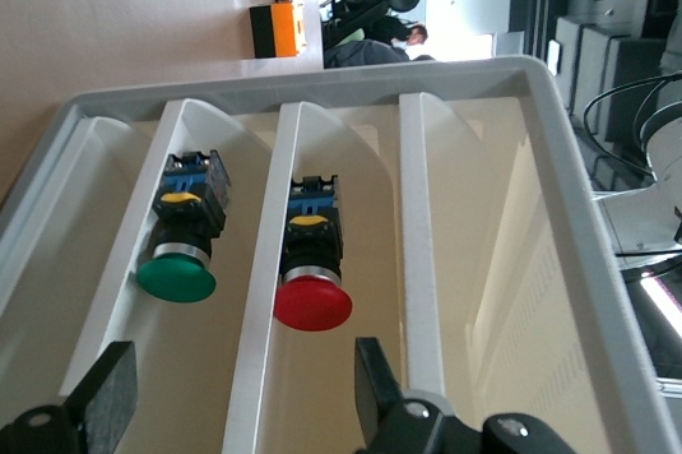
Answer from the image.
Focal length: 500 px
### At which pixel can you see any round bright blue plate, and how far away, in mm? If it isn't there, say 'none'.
none

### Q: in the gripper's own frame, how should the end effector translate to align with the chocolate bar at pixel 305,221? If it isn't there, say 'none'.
none

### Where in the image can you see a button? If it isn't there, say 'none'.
311,288

